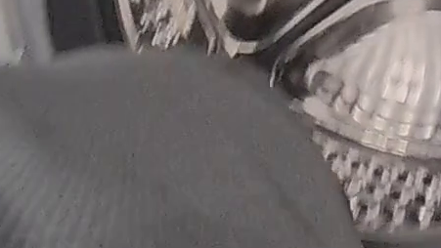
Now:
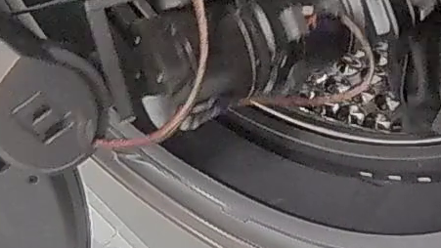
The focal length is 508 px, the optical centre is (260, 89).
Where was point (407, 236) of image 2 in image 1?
out of view
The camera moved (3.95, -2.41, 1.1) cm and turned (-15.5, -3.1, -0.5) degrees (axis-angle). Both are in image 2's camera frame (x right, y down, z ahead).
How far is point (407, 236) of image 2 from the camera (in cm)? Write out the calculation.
Match in image 1: out of view, so can't triangulate
Estimated depth ≈ 25.0 cm
